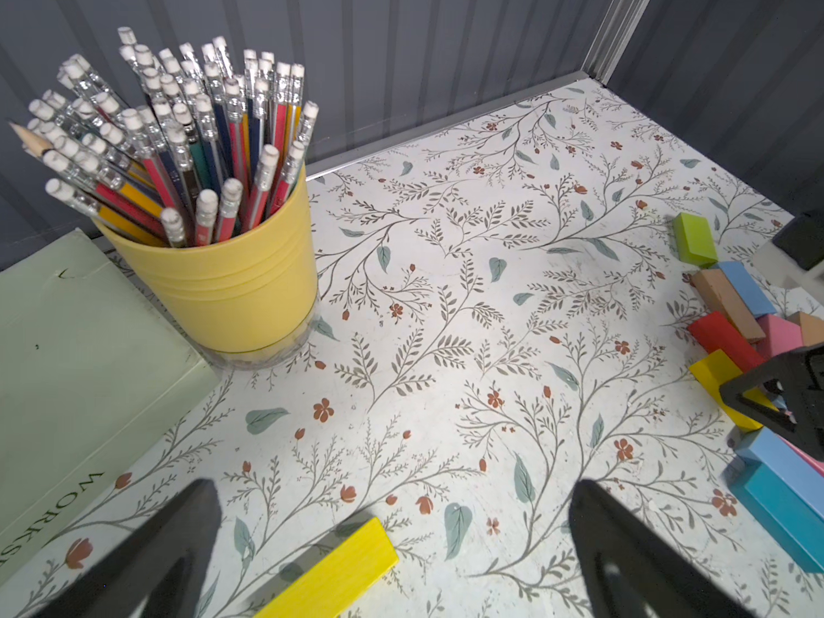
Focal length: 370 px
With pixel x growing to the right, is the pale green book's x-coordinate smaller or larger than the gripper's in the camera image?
Smaller
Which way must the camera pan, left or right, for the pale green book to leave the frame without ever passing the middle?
Right
